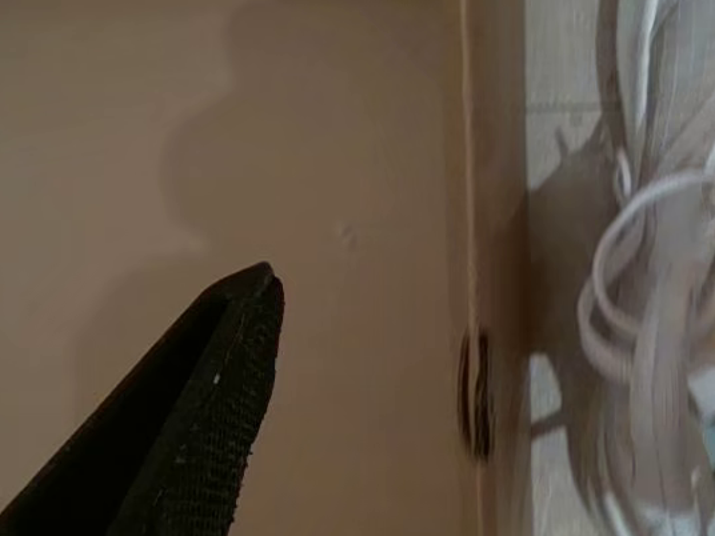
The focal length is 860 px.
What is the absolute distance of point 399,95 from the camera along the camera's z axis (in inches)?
10.97

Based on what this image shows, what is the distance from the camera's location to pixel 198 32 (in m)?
0.296

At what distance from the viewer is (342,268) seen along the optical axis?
0.293 metres

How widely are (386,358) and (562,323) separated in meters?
0.061

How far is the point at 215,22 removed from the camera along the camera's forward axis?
0.293 metres

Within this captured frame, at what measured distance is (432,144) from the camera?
278 millimetres

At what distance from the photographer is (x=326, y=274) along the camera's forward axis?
295 mm

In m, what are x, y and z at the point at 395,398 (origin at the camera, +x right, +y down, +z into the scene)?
(0.014, 0.044, 0.295)

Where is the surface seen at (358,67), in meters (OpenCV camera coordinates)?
(0.002, -0.063, 0.281)

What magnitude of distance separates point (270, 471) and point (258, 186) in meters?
0.100

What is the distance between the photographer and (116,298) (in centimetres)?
31.9

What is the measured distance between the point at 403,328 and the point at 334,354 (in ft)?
0.085

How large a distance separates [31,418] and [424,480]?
146mm

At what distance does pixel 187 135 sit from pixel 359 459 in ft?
0.403

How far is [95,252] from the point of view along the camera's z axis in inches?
12.54

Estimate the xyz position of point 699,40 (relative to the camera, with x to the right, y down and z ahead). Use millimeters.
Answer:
(94, -63, 226)

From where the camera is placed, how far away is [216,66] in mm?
296

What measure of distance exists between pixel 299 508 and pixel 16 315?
0.121 meters
